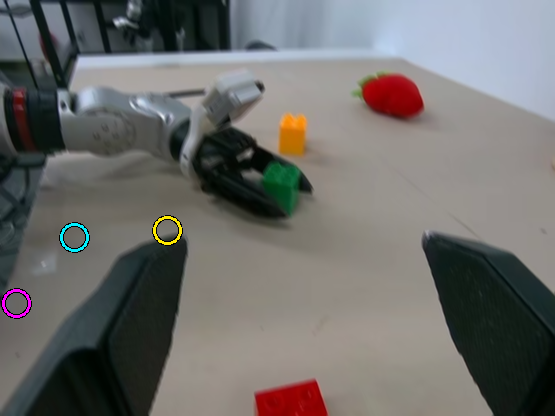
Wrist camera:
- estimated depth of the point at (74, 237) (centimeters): 28.5
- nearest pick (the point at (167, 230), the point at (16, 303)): point at (16, 303)
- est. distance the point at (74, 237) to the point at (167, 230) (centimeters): 7.7
